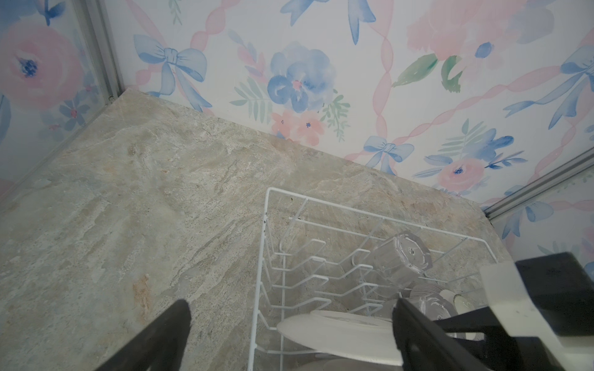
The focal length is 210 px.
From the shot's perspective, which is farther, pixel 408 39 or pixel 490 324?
pixel 408 39

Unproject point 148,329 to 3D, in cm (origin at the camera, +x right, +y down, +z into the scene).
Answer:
(-5.2, 4.7, 7.1)

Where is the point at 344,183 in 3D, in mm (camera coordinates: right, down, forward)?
(125, -3, 553)

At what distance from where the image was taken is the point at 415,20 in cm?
40.3

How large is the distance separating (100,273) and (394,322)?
0.348m

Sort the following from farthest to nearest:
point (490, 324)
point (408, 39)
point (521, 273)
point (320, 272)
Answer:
1. point (408, 39)
2. point (320, 272)
3. point (490, 324)
4. point (521, 273)

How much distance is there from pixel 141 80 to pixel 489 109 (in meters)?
0.826

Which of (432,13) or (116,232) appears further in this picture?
(432,13)

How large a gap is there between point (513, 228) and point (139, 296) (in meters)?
1.036

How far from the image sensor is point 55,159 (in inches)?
12.85

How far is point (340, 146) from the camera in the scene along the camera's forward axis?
597 mm

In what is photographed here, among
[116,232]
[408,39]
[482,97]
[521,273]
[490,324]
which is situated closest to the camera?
[521,273]

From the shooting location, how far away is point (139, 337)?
2.63 inches

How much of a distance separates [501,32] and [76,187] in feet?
2.585

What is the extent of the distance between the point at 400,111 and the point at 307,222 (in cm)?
35.4

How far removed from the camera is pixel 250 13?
394 millimetres

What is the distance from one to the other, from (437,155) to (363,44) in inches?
15.07

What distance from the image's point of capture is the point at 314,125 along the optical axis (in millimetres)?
554

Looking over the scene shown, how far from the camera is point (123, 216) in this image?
0.313 m

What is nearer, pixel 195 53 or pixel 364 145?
pixel 195 53

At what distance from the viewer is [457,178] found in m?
0.681

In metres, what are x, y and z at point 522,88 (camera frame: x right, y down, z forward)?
(0.505, -0.203, 0.486)

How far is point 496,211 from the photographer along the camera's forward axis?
2.465 feet
